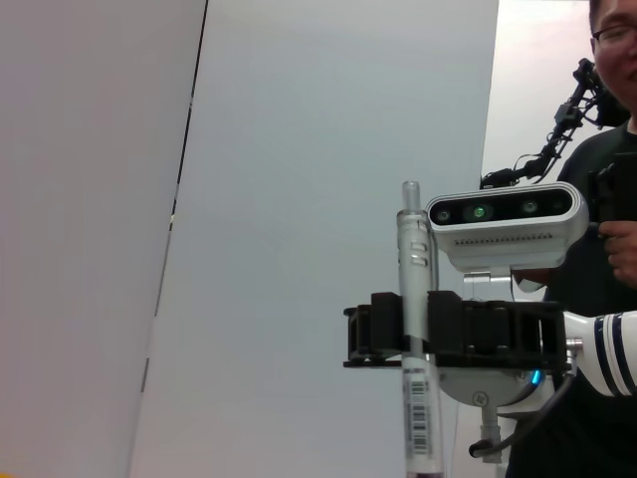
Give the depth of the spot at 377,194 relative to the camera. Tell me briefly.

Looks like 0.782 m.

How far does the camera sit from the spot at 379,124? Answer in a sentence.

It's 0.788 m away.

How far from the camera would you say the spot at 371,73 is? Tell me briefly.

Close to 0.793 m.

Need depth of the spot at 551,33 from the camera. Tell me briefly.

2.070 m from the camera.

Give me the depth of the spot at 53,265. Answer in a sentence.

It's roughly 0.589 m from the lens.

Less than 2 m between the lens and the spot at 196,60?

Yes

